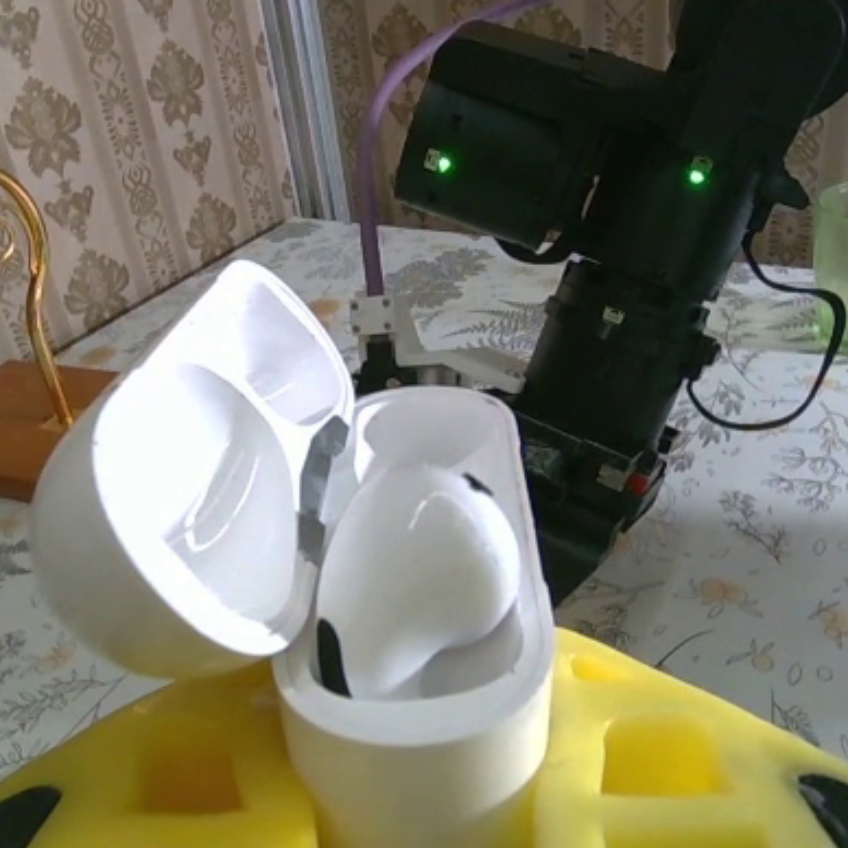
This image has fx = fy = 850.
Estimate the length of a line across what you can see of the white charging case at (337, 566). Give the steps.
Actual span ≈ 4.2 cm
Opposite edges: (133, 369), (539, 761)
Apparent span = √((539 − 133)² + (761 − 369)²) = 564 px
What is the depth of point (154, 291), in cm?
76.2
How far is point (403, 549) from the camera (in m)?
0.064
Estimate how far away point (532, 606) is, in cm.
6.6
